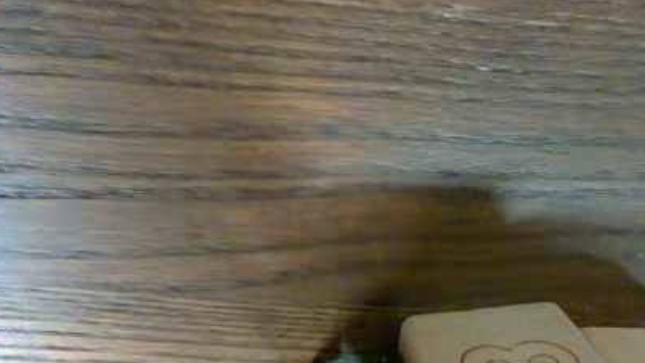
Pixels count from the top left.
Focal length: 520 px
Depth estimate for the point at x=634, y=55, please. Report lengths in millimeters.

The point at x=634, y=55 sits about 77mm away.

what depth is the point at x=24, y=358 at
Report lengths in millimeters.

About 87mm from the camera.

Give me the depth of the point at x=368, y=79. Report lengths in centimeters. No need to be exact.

That's 7cm.

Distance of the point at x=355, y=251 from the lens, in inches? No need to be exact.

3in from the camera.

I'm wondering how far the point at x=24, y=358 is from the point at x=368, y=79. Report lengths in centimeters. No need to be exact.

I get 7cm.

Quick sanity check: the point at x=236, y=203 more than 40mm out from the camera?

yes

